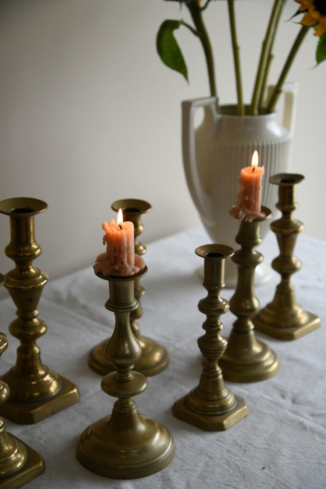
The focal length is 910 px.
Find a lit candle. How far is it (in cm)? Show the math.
Location: (249, 193)
Edges: (244, 220), (256, 151)
Apparent span = √((256 − 244)² + (220 − 151)²) = 70 px
Real span ≈ 7.6 cm
Distance = focal length × real span ÷ apparent span = 910 × 7.6 ÷ 70 = 98.8 cm
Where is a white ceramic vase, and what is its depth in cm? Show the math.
Location: (227, 161)
Edges: (226, 283), (234, 105)
Apparent span = √((234 − 226)² + (283 − 105)²) = 178 px
Real span ≈ 24.9 cm
Distance = focal length × real span ÷ apparent span = 910 × 24.9 ÷ 178 = 127.3 cm
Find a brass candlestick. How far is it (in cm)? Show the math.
Location: (125, 424)
Edges: (122, 277), (127, 477)
Apparent span = √((127 − 122)² + (477 − 277)²) = 200 px
Real span ≈ 20.0 cm
Distance = focal length × real span ÷ apparent span = 910 × 20.0 ÷ 200 = 91.0 cm
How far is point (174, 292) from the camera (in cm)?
131.0
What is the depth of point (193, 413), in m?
0.987
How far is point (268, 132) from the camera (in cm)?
125.6
